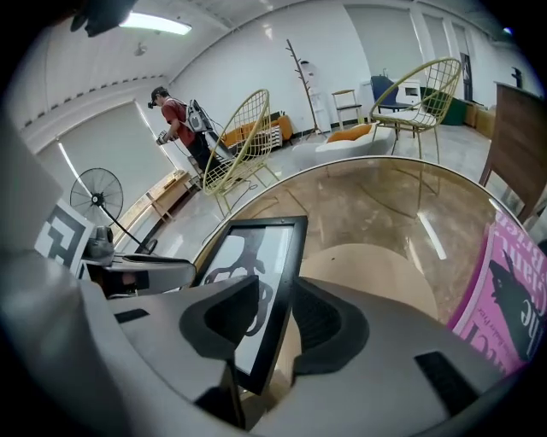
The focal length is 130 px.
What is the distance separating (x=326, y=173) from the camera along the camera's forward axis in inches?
11.70

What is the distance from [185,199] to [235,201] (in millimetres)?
1807

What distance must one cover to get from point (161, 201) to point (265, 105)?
2.203 meters

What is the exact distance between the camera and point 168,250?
1.280 m

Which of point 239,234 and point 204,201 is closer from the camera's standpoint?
point 239,234

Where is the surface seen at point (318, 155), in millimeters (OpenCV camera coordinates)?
(308, -391, 809)

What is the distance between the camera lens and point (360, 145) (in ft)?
2.055

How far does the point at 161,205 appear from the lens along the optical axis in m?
1.722

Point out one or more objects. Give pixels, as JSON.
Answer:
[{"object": "pink magazine", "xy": [504, 299]}, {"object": "table", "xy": [385, 205]}]

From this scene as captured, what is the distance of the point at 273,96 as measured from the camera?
210.5cm

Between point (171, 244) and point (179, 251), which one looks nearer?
point (179, 251)

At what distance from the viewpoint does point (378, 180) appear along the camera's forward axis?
245 millimetres

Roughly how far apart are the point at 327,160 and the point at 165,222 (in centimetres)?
275.1

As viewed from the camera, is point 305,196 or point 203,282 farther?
point 305,196

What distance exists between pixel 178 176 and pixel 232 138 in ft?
5.006

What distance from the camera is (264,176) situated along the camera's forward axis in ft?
5.213

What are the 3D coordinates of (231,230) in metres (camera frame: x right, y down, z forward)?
(-0.074, 0.031, 0.222)

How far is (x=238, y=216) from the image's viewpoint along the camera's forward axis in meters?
0.293
